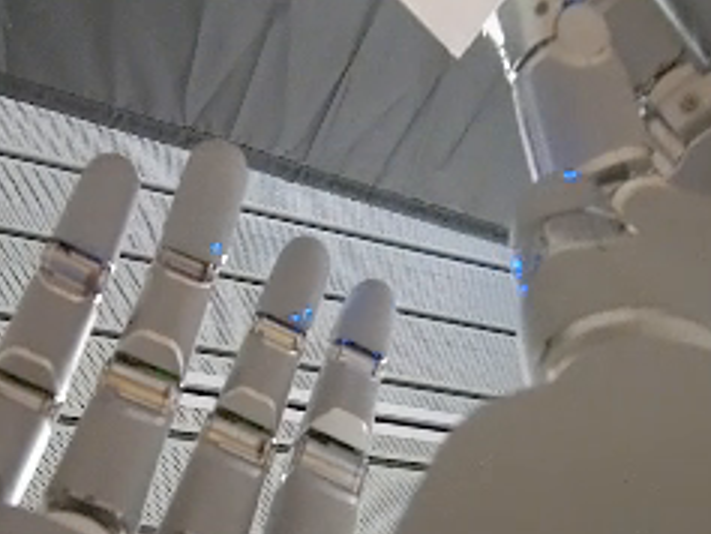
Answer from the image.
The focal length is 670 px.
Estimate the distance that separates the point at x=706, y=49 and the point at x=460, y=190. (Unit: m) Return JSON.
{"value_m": 0.712}
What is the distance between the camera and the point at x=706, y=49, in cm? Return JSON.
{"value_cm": 20.2}
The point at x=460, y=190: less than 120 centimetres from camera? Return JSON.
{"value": true}
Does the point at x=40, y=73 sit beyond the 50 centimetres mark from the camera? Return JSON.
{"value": true}
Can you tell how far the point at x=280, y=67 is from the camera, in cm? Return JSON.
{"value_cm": 75.6}
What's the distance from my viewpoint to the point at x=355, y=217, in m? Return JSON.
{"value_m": 1.784}
